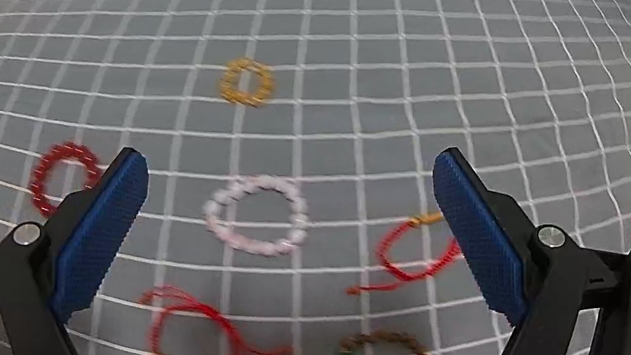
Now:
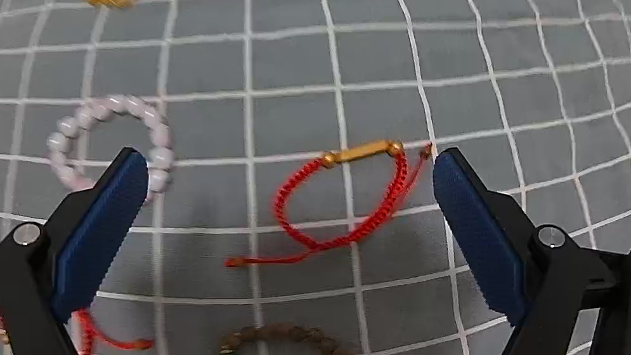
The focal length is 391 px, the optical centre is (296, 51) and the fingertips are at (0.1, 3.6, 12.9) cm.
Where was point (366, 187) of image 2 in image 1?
[439, 240]
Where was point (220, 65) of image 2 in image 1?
[338, 155]
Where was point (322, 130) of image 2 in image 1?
[409, 202]
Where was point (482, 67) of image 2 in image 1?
[515, 158]
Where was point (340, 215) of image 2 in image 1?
[420, 258]
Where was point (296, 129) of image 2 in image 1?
[393, 202]
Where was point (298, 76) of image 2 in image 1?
[392, 165]
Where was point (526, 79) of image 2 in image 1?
[545, 166]
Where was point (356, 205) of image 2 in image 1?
[432, 252]
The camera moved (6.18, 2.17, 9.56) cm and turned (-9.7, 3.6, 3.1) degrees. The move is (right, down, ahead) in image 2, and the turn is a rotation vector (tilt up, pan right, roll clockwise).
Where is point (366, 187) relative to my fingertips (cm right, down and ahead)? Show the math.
Same point in image 1: (439, 240)
Lens distortion: too large to triangulate
Depth by eye ≈ 18.9 cm
Right of the camera ≈ 3.6 cm
Down from the camera ≈ 6.9 cm
Offset = (right, down, depth) − fingertips = (3.6, 6.9, 18.9) − (0.1, 3.6, 12.9) = (3.5, 3.3, 6.0) cm
Between the fingers? no
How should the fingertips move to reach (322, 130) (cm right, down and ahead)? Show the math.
Same point in image 1: (409, 202)
Lens distortion: too large to triangulate
Depth by eye ≈ 20.4 cm
Right of the camera = (x − centre x) × depth / focal length = (322 − 296) × 20.4 / 391 = 1.4 cm
Down from the camera = (y − centre y) × depth / focal length = (130 − 51) × 20.4 / 391 = 4.1 cm
Offset = (right, down, depth) − fingertips = (1.4, 4.1, 20.4) − (0.1, 3.6, 12.9) = (1.3, 0.5, 7.5) cm
Between the fingers? no
